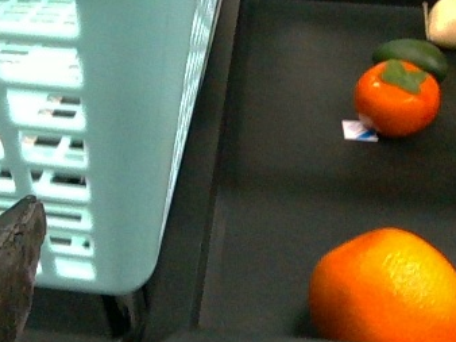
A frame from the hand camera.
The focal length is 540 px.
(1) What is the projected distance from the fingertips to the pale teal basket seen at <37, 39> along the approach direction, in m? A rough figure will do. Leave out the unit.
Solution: 0.06
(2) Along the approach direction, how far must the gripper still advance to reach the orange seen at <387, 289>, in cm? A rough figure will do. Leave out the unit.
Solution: 13
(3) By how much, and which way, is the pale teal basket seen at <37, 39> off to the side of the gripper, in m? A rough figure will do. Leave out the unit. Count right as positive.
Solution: -0.06
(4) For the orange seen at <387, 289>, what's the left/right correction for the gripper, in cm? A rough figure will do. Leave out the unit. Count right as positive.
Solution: +9
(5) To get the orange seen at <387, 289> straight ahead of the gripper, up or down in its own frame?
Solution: down
